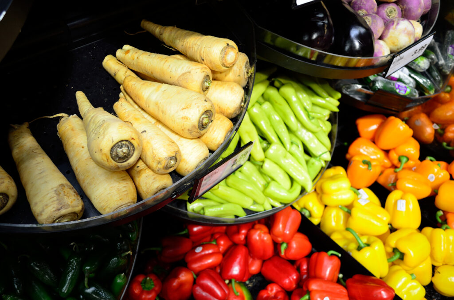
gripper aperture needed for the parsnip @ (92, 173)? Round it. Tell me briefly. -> About 3 in, judging by the image.
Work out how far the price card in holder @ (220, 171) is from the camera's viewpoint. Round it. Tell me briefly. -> Approximately 29 in.
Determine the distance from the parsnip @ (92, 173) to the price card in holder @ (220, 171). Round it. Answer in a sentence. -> My estimate is 9 in.
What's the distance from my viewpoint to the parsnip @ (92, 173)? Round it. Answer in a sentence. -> The depth is 25 in.
